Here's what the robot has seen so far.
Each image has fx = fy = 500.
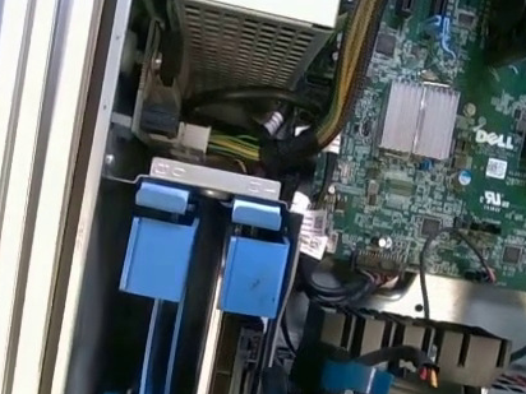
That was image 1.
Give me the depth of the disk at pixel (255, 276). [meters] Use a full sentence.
The disk at pixel (255, 276) is at a depth of 0.173 metres.
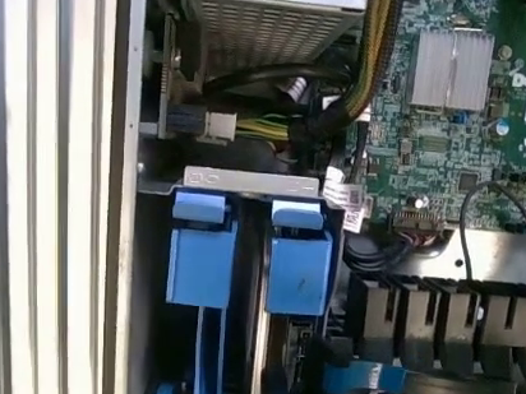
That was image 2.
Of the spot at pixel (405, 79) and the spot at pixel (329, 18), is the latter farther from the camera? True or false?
False.
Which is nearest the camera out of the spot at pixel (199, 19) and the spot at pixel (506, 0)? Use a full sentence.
Between the spot at pixel (199, 19) and the spot at pixel (506, 0), the lens is nearest to the spot at pixel (199, 19).
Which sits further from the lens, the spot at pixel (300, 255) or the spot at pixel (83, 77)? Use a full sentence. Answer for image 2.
Of the spot at pixel (83, 77) and the spot at pixel (300, 255), the one with the larger depth is the spot at pixel (83, 77).
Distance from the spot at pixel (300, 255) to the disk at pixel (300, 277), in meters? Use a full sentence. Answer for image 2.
The spot at pixel (300, 255) lies at a distance from the disk at pixel (300, 277) of about 0.008 metres.
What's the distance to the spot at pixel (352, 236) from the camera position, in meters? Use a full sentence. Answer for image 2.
The scene depth at the spot at pixel (352, 236) is 0.323 metres.
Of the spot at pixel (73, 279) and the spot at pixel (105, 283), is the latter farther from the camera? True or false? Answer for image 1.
True.
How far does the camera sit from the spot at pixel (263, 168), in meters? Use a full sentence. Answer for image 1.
The camera is separated from the spot at pixel (263, 168) by 0.259 metres.
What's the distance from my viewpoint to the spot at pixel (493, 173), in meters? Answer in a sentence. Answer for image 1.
The distance between the camera and the spot at pixel (493, 173) comes out to 0.328 metres.
